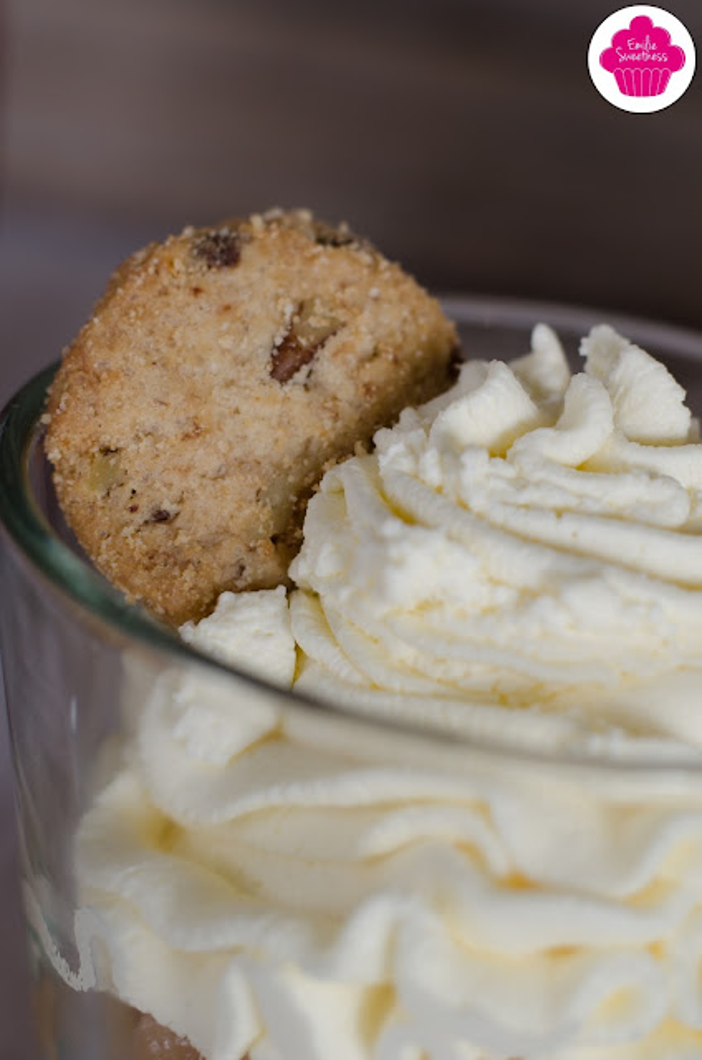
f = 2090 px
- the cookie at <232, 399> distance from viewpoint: 22 centimeters
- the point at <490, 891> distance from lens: 18 centimeters
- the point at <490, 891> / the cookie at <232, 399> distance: 6 centimeters
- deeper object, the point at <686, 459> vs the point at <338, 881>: the point at <686, 459>
